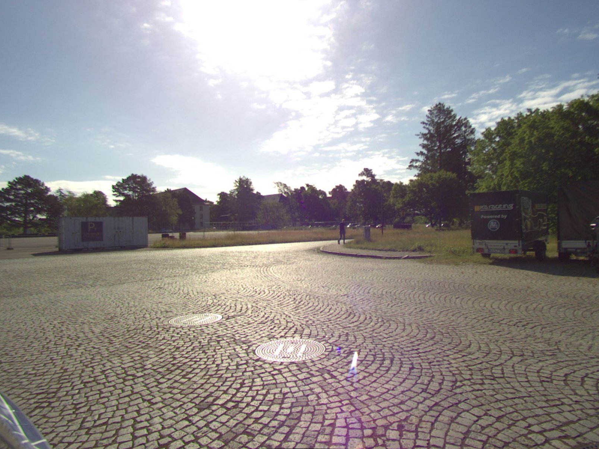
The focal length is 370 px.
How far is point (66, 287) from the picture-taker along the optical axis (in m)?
9.22

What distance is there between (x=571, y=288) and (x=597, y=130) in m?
25.1

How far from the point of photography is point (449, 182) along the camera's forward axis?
224 feet

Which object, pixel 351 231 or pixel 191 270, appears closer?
pixel 191 270

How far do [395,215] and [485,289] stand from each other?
243 feet

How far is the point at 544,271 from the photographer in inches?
365

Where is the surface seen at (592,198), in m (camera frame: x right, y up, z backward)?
(8.44, 0.72, -10.61)

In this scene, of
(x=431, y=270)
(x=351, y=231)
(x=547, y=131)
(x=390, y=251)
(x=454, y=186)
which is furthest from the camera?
(x=454, y=186)

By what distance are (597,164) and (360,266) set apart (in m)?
23.5

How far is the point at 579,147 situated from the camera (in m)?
25.3

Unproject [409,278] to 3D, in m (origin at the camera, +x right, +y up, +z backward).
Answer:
(2.65, -1.25, -8.93)

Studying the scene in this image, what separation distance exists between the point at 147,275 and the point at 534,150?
32335 millimetres

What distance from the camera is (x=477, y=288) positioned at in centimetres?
755

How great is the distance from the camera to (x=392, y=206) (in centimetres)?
7730

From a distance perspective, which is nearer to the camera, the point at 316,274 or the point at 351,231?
the point at 316,274

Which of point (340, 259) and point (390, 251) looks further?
point (390, 251)

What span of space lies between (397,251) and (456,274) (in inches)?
291

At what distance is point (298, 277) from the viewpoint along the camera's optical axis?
9847mm

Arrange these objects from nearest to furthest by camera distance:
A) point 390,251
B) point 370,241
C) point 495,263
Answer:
point 495,263 < point 390,251 < point 370,241

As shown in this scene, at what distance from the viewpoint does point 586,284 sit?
733 centimetres

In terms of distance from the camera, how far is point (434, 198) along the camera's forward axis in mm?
69475

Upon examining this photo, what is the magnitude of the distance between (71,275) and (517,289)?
40.7 feet

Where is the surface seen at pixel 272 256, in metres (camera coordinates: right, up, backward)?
(-1.21, -1.41, -16.74)
